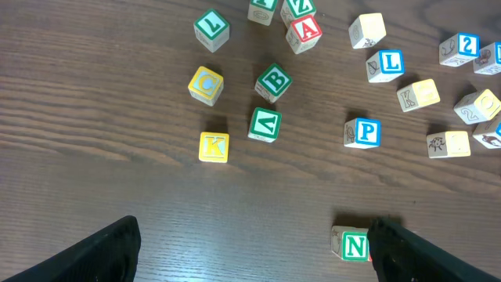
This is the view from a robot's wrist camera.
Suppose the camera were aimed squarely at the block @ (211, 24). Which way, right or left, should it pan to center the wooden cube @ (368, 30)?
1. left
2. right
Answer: 2.
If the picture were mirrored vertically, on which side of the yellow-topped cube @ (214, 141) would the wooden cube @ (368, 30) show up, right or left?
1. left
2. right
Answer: 2.
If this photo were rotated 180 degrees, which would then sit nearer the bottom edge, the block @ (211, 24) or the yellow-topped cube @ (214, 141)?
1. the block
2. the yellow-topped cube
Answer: 1.
